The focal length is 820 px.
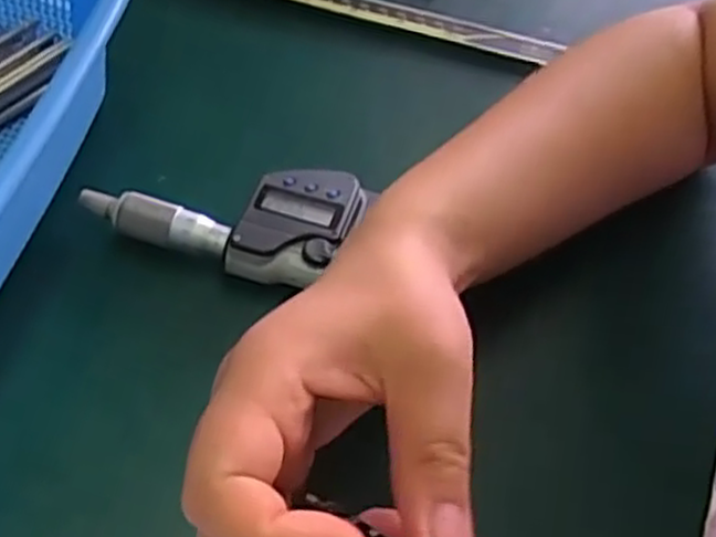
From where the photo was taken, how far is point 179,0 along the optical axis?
431 millimetres

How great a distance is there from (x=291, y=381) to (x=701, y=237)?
0.243m

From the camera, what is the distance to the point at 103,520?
278mm

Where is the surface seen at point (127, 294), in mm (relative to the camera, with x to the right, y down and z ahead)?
(-97, 11, 334)

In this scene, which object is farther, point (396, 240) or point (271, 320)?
point (396, 240)

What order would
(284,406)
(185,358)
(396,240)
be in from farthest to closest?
(185,358), (396,240), (284,406)

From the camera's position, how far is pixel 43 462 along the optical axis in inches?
11.24

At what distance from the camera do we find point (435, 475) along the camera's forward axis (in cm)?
20.9

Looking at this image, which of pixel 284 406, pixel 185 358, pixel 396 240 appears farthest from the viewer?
pixel 185 358

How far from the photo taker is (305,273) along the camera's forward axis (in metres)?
0.327

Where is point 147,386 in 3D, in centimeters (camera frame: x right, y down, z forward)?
(-8.3, 4.6, 31.2)

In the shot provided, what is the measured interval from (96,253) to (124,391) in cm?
6.6

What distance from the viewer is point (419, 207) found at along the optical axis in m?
0.270

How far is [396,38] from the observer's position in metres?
0.427

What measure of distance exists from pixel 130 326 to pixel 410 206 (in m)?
0.131

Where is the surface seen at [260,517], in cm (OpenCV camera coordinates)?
(-2.4, 5.8, 19.2)

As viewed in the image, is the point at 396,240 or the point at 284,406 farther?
the point at 396,240

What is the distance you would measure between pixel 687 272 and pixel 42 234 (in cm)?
27.4

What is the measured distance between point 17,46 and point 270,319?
0.242m

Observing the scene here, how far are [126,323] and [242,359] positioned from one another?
130mm

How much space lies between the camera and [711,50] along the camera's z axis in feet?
1.146

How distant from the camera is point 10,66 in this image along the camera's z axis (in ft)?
1.198

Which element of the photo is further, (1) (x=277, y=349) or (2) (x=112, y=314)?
(2) (x=112, y=314)
